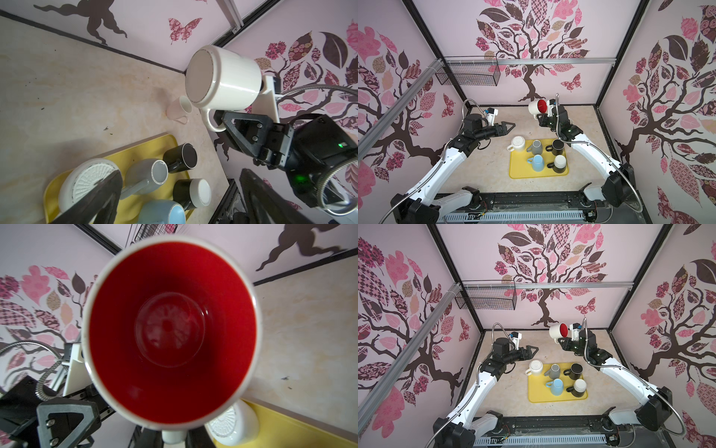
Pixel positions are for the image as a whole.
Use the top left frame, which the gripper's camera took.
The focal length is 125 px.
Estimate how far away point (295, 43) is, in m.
0.598
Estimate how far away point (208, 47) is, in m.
0.162
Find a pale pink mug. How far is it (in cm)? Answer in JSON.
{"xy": [177, 109], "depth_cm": 51.5}
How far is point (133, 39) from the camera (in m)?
0.542
